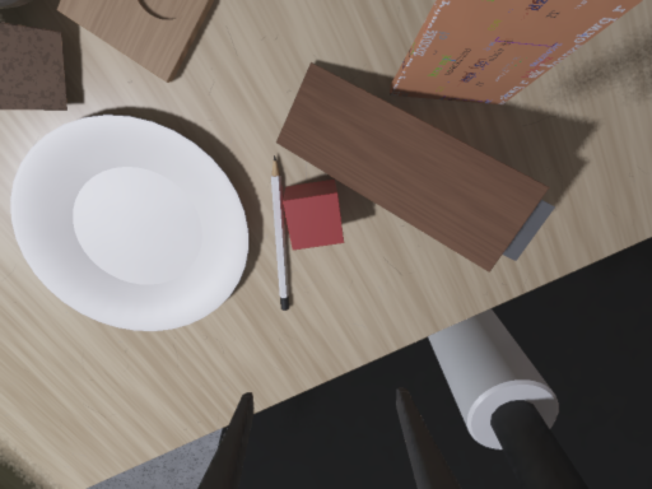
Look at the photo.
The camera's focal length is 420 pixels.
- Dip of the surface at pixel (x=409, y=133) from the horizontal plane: 29 degrees
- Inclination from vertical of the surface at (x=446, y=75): 25 degrees
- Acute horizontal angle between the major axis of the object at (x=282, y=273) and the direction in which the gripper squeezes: 90 degrees
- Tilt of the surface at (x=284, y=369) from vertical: 90 degrees
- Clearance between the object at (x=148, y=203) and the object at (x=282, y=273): 2.3 centimetres
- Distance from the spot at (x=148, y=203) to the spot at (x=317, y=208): 13.7 centimetres
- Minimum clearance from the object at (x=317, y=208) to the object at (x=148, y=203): 3.4 centimetres
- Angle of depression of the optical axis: 67 degrees
